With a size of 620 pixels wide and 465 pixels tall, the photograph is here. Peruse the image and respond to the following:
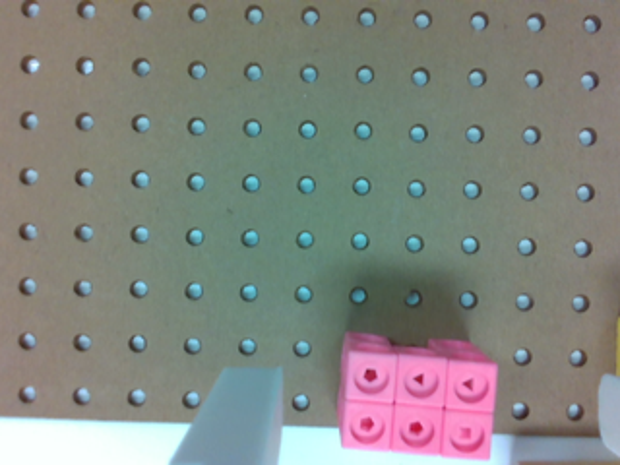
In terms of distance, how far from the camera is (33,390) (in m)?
0.271

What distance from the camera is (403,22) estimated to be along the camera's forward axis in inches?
10.42

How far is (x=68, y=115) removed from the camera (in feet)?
0.874

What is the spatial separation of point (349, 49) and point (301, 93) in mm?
29

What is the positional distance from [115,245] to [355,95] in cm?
12.7

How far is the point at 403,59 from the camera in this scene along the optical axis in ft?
0.870

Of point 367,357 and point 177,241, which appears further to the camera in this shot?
point 177,241

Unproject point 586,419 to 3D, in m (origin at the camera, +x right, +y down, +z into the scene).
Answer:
(0.125, 0.085, 0.272)

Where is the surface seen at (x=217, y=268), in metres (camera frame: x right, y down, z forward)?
(-0.042, 0.017, 0.269)

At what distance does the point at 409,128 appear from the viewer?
0.873 ft

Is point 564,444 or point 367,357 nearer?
point 367,357

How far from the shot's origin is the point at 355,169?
0.875 feet

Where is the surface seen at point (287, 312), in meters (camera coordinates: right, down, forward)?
(-0.011, 0.037, 0.270)

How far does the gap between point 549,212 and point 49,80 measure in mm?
230

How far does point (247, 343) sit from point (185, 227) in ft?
0.197

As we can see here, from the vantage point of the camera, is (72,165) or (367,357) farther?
(72,165)

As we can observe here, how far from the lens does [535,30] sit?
26.7 centimetres

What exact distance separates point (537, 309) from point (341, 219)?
97mm

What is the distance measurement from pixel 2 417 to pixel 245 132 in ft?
0.557

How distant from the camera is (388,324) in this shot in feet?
0.884

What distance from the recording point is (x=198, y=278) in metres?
0.269
